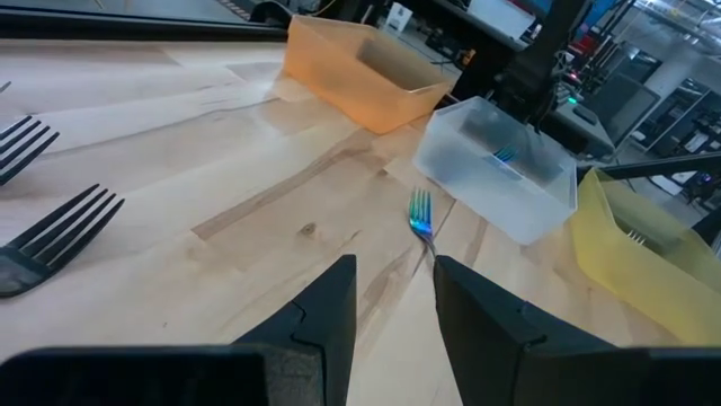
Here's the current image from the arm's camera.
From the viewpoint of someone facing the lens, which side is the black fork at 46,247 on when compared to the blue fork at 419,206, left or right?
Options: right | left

right

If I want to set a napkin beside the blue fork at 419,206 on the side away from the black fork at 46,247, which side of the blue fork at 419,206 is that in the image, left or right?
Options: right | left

right

